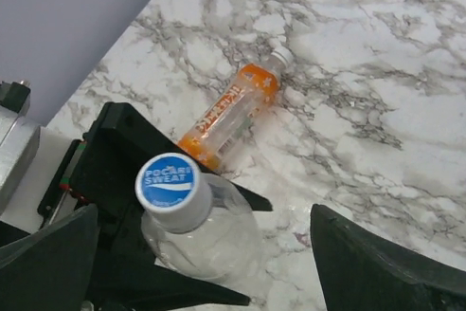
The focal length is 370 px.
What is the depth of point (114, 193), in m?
0.23
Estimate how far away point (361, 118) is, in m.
0.50
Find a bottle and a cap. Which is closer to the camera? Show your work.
Bottle: pixel (200, 228), depth ≈ 18.5 cm
Cap: pixel (172, 189), depth ≈ 16.1 cm
Depths: 16.1 < 18.5
Answer: cap
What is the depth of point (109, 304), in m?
0.55
